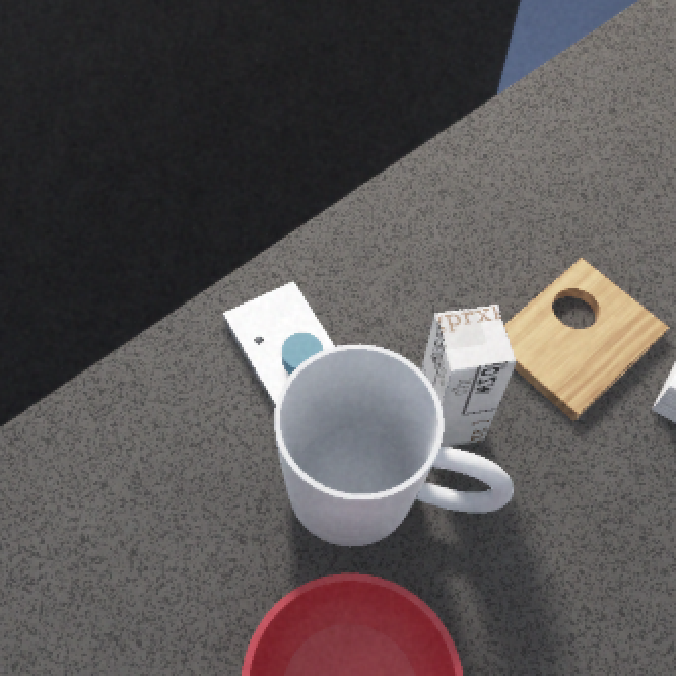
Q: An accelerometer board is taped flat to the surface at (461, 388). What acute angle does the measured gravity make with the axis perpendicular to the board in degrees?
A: around 90 deg
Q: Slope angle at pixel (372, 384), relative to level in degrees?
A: around 87 deg
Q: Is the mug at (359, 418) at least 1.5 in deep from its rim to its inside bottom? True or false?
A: true
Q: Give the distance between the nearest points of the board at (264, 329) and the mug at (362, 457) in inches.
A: around 0.9 in
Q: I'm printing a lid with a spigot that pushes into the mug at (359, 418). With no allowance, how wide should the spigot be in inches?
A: around 2.8 in
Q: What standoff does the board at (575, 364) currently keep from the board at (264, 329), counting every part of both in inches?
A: around 3.3 in
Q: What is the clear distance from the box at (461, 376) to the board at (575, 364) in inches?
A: around 1.1 in
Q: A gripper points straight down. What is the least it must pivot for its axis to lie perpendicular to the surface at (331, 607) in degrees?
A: around 52 deg
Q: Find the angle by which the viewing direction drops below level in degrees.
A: around 61 deg
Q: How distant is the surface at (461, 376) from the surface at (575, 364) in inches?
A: around 4.7 in
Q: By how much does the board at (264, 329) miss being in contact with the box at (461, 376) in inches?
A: around 1.5 in
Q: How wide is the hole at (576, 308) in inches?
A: around 1.1 in
